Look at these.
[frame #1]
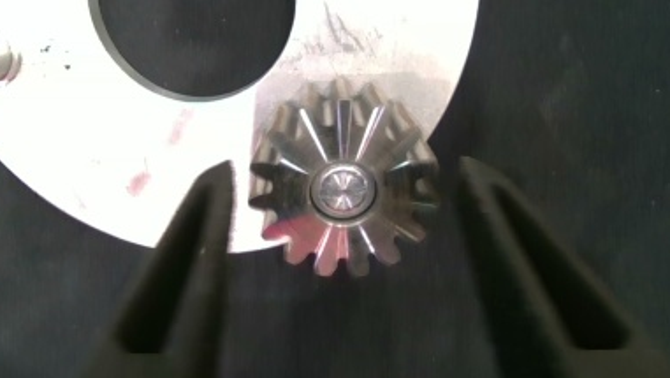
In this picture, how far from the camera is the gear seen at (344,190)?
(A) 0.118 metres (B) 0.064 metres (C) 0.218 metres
A
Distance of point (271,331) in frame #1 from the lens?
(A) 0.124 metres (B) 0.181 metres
B
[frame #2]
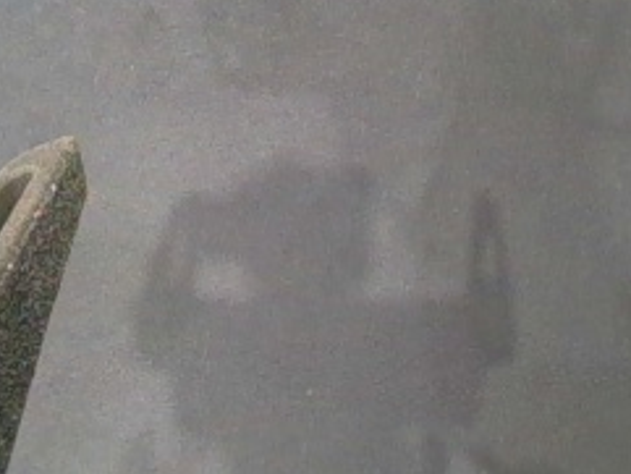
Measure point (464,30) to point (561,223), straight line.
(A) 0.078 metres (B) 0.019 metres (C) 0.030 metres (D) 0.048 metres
A
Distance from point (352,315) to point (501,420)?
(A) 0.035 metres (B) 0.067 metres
B
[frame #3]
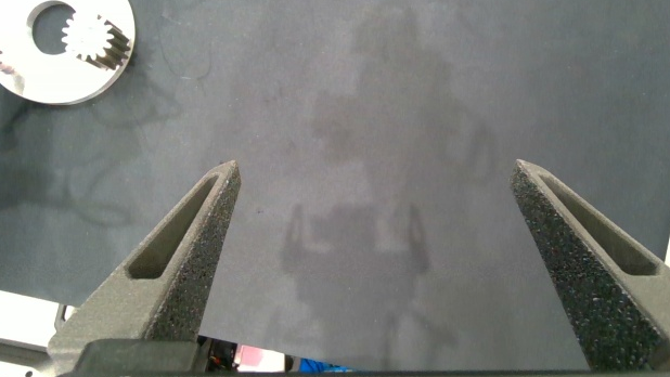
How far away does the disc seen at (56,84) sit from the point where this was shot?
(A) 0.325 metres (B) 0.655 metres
A
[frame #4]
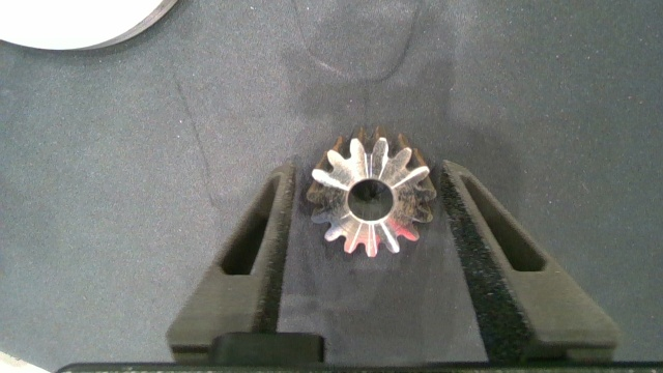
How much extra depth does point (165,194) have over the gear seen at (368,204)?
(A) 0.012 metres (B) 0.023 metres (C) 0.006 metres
B
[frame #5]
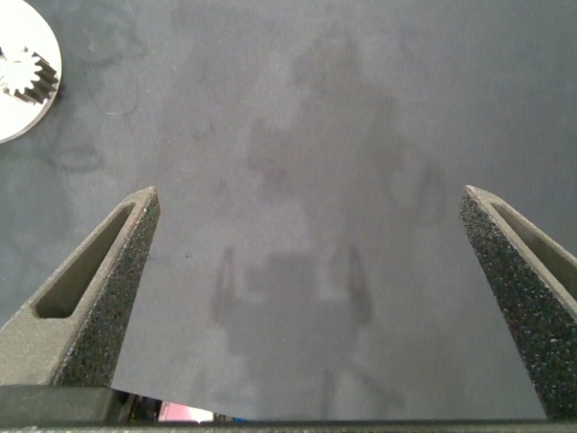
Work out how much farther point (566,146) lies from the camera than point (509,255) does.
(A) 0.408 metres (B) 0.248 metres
B
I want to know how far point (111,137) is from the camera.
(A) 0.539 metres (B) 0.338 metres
B
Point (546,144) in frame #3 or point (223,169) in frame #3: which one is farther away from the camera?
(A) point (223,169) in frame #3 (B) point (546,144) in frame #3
B
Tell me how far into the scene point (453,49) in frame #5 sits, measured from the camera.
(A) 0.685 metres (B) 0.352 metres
B
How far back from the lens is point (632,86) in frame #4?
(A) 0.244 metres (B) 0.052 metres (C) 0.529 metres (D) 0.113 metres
D
